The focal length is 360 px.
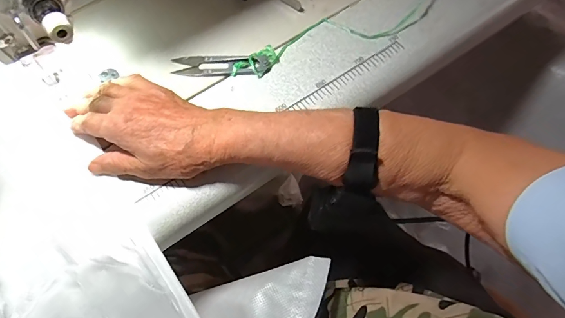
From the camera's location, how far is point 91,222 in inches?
11.99

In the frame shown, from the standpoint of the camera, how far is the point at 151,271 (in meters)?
0.299

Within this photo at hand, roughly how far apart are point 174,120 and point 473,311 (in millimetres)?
353

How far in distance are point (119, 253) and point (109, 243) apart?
0.014 m

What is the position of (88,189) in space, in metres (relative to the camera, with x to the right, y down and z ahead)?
(-0.180, 0.028, 0.317)

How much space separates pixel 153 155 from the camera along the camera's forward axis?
0.296 meters

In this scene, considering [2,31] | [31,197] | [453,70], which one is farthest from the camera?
[453,70]

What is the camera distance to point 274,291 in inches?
16.35

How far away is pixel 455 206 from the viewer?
1.020 ft

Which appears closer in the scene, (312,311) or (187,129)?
(187,129)

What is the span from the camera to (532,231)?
236mm

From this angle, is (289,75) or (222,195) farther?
(289,75)

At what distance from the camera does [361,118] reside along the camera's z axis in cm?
31.6

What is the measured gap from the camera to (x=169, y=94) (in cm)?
33.3

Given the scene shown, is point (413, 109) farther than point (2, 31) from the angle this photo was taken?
Yes

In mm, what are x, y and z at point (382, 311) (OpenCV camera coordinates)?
(113, 174, 415)

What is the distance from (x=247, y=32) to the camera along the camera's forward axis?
41.8 centimetres

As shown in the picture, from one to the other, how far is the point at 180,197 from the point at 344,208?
14.9 centimetres

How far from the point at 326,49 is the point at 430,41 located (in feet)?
0.368

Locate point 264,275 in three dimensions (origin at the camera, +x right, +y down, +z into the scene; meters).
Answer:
(-0.023, 0.146, 0.444)

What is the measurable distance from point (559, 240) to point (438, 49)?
0.841ft

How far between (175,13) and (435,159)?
32.2 centimetres

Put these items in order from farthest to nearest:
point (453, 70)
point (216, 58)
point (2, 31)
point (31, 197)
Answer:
point (453, 70)
point (216, 58)
point (31, 197)
point (2, 31)
